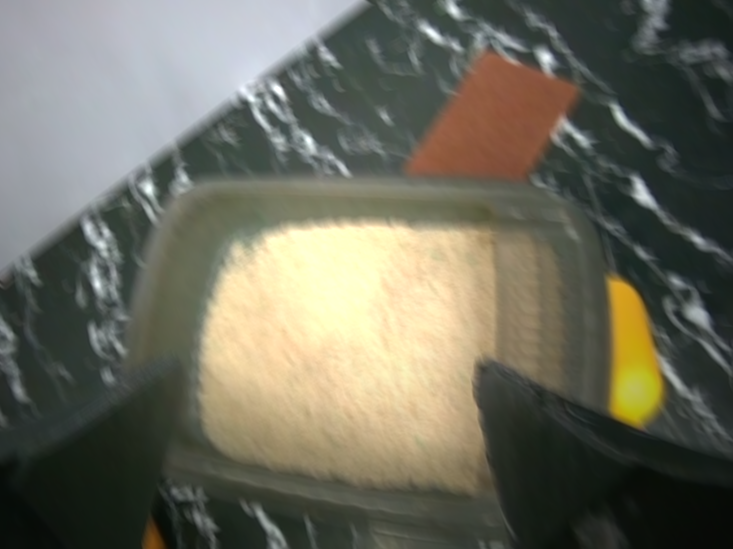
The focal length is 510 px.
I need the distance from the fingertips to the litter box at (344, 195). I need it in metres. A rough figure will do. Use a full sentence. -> From the end effector fingertips to the litter box at (344, 195) it is 0.28 m.
